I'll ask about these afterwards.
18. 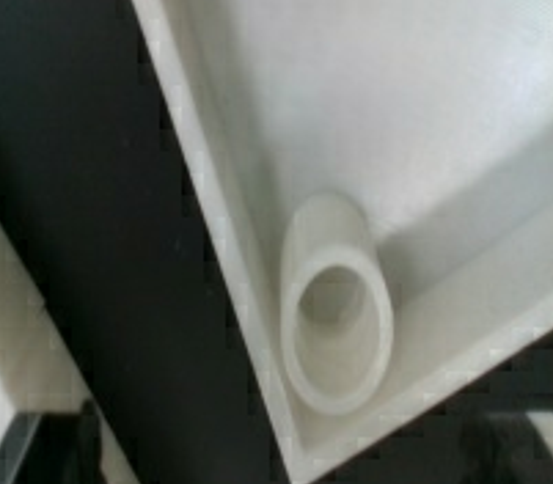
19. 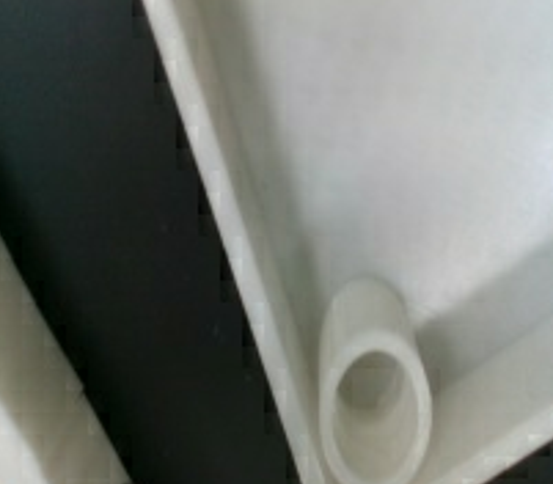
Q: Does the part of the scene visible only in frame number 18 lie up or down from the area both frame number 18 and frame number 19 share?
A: Down
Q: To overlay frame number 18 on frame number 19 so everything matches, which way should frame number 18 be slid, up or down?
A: Down
